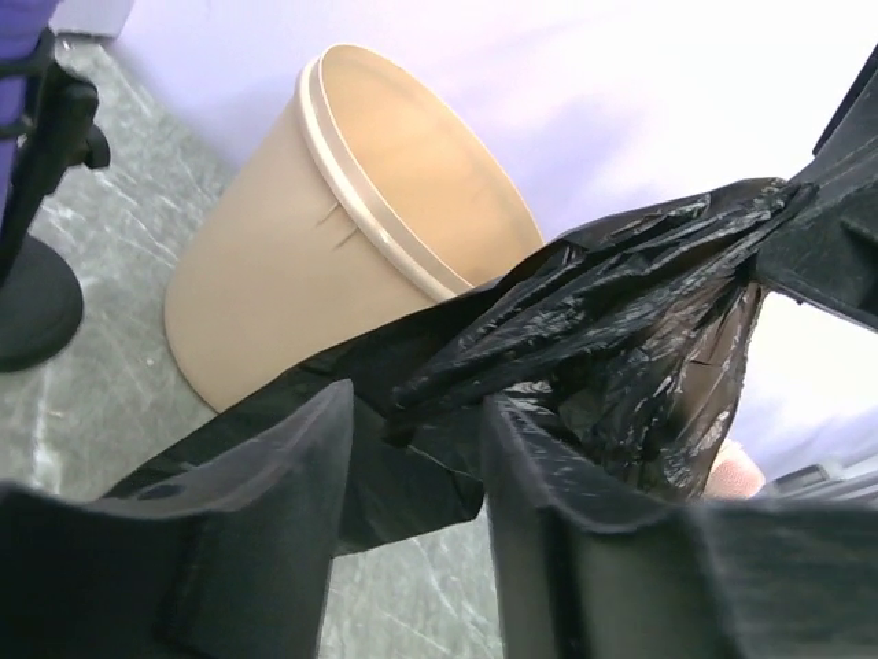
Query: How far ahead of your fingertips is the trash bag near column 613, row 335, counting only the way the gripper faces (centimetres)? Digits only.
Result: 1.6
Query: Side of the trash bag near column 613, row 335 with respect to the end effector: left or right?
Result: right
